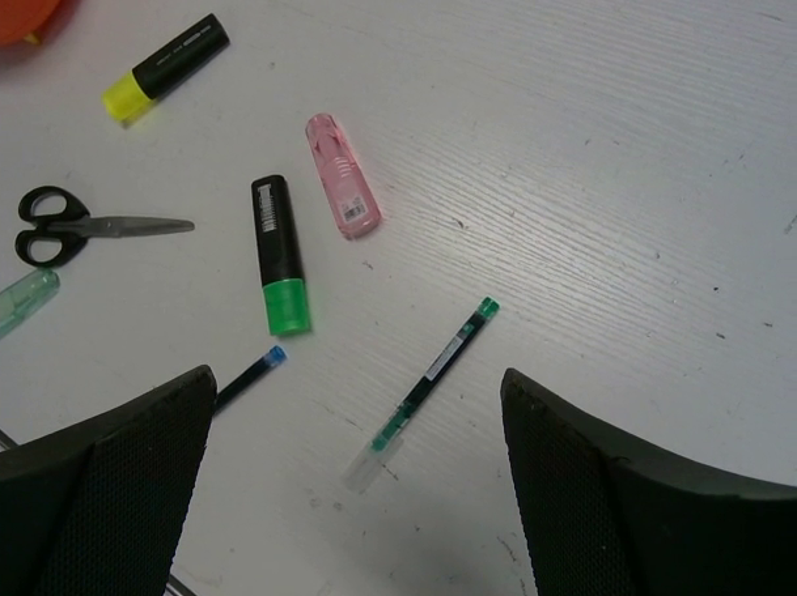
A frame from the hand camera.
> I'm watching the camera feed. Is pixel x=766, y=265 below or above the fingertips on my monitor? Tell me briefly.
In the shot, pixel x=766, y=265 is above the fingertips.
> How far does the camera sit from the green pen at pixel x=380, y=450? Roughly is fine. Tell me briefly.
Estimated at 31 cm.
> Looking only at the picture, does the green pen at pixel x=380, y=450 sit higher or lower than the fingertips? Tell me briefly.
The green pen at pixel x=380, y=450 is lower in the picture.
